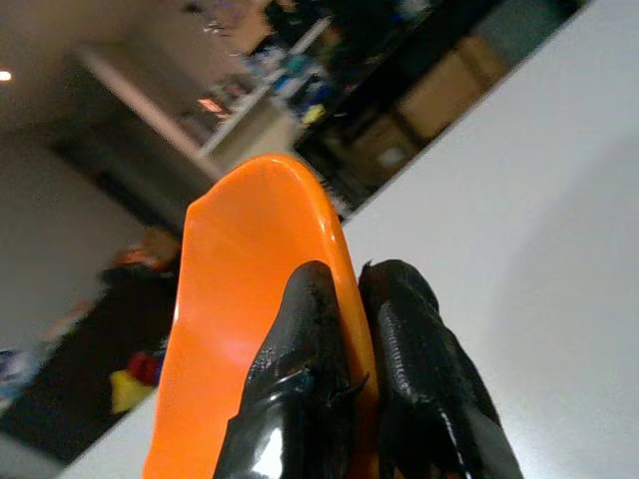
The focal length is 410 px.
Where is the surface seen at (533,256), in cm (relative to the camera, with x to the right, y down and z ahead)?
(16.8, 1.6, 32.1)

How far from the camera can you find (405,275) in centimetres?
8.2

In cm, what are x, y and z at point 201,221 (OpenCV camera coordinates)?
(-4.7, -0.6, 15.9)

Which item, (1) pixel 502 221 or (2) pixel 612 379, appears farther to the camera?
(1) pixel 502 221

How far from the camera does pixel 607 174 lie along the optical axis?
0.326m

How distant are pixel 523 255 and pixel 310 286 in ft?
0.999

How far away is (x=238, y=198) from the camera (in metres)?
0.141

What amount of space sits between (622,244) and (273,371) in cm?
29.2

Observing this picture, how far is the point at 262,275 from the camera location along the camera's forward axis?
15.4cm

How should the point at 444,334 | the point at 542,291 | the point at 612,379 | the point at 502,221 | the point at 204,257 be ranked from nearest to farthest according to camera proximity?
the point at 444,334 → the point at 204,257 → the point at 612,379 → the point at 542,291 → the point at 502,221

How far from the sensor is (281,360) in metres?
0.063

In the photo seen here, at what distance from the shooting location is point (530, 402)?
241 millimetres

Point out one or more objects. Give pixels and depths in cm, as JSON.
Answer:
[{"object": "orange plate", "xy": [241, 330], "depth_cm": 16.8}]

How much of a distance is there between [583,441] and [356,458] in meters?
0.203

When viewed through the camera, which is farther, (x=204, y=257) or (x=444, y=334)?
(x=204, y=257)

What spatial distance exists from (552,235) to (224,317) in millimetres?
273

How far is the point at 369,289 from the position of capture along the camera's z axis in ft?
0.266

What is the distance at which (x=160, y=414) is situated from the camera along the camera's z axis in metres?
0.178
